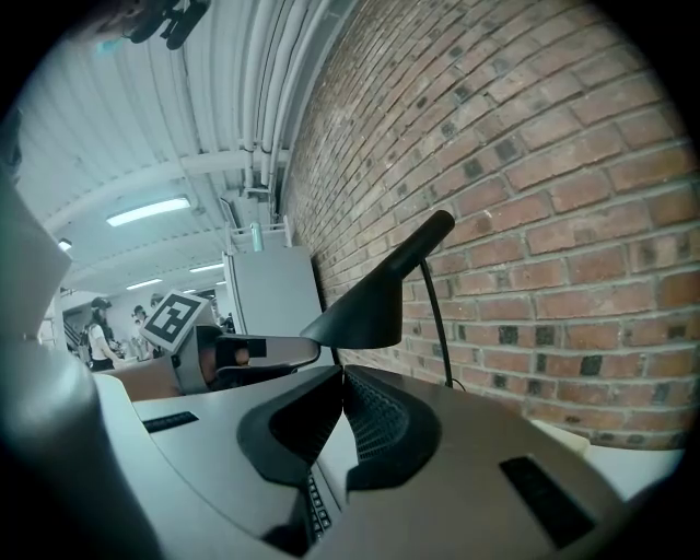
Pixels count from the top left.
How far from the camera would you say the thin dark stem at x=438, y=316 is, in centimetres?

approximately 25.9 centimetres

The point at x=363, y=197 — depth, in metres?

approximately 0.578 metres

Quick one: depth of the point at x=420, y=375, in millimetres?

approximately 480 millimetres

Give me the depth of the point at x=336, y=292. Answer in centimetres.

approximately 96.7 centimetres

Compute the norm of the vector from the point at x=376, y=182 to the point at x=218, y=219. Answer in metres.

approximately 3.106 metres

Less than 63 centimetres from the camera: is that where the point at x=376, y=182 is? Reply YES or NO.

YES

